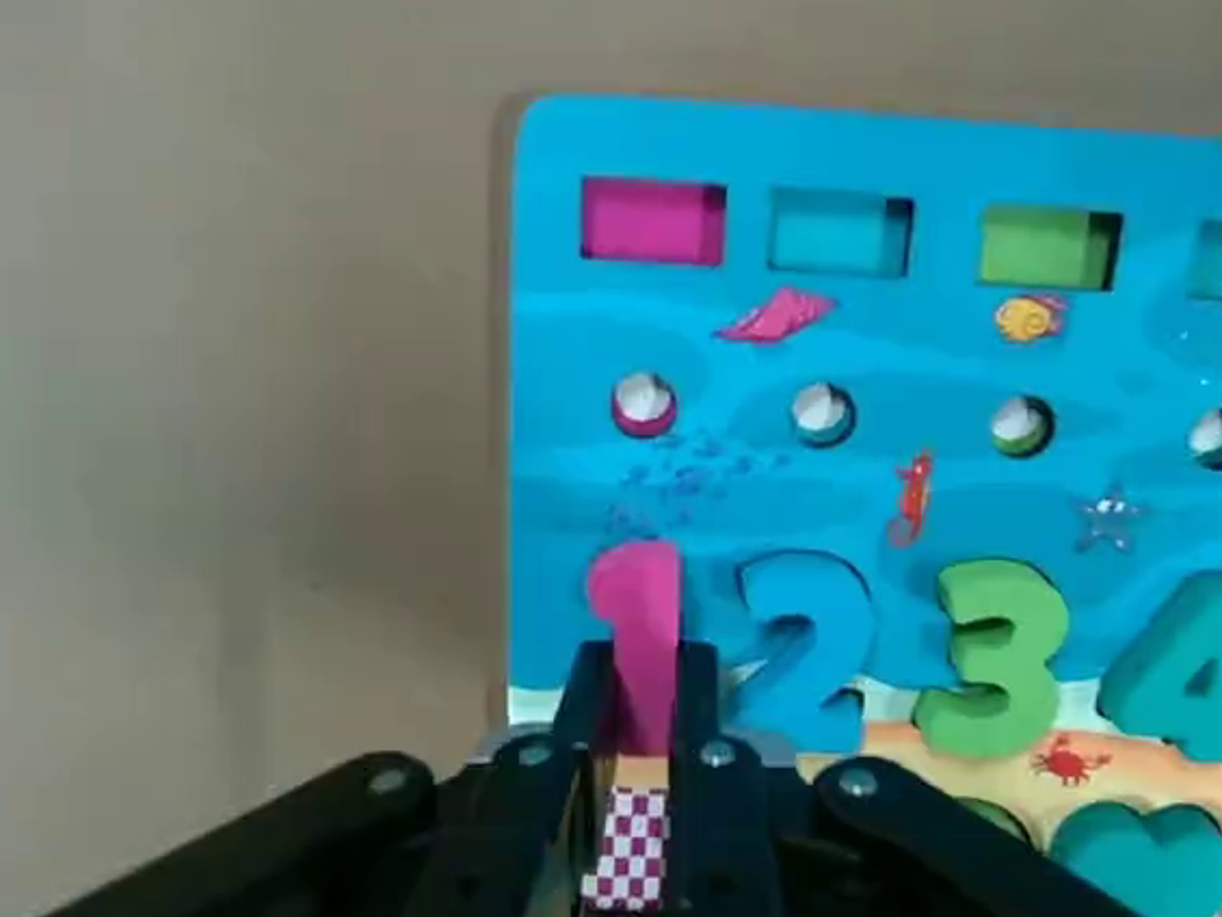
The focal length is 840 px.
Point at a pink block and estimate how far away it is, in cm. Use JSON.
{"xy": [632, 578], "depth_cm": 15.2}
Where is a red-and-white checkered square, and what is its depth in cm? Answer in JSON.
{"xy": [628, 881], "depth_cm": 17.6}
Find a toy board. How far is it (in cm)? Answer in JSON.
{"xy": [974, 424], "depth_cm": 15.1}
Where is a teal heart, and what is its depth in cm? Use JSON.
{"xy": [1164, 859], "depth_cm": 16.8}
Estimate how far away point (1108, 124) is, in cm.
14.7
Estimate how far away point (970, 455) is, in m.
0.152
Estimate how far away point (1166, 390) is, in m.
0.151
